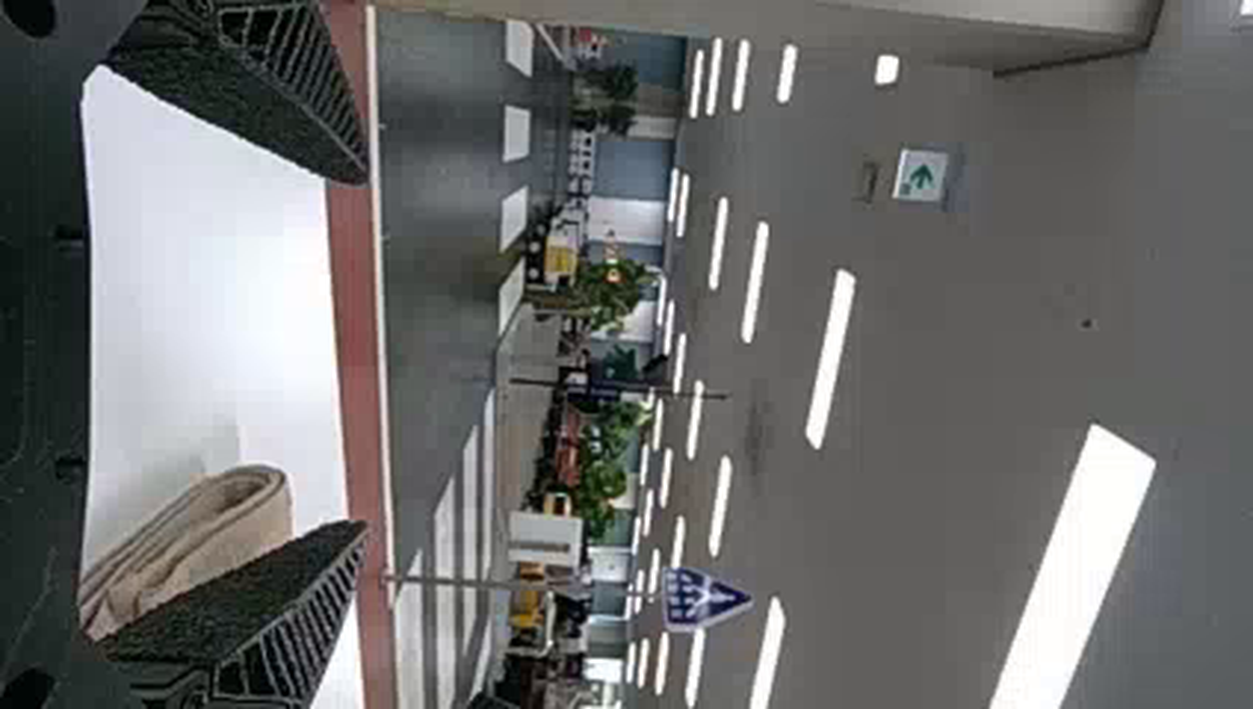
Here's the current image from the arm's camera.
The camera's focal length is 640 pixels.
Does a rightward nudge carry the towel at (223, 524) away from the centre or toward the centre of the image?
Toward the centre

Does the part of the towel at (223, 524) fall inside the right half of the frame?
No

